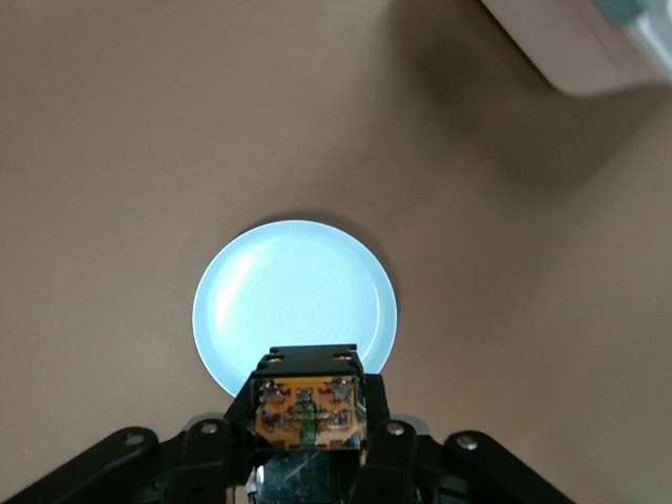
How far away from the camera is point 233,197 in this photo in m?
0.365

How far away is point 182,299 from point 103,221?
0.319 feet

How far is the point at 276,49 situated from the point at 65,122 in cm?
18.9

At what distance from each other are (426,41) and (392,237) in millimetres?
177

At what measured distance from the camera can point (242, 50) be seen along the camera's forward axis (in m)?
0.346

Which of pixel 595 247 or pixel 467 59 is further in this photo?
pixel 595 247

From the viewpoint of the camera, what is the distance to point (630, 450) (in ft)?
1.469

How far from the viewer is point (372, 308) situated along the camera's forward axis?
1.265 ft

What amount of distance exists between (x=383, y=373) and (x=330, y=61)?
29.6 cm

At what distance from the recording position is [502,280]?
1.318 ft

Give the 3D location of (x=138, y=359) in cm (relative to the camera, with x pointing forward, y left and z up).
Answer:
(38.1, 18.9, -9.7)

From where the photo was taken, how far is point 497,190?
0.386 metres

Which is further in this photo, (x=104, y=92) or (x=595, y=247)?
(x=595, y=247)

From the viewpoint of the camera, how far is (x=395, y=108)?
365 mm

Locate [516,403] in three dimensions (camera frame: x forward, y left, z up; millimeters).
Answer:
(425, -186, -155)

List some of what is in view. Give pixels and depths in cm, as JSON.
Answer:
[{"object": "orange switch", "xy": [306, 408], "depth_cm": 12.6}, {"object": "box", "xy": [588, 41], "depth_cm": 28.0}, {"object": "plate", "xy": [295, 303], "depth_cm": 37.9}]

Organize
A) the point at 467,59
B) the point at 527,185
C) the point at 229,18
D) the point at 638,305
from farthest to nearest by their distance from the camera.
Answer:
the point at 638,305 → the point at 527,185 → the point at 467,59 → the point at 229,18

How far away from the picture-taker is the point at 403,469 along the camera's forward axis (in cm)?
9.2
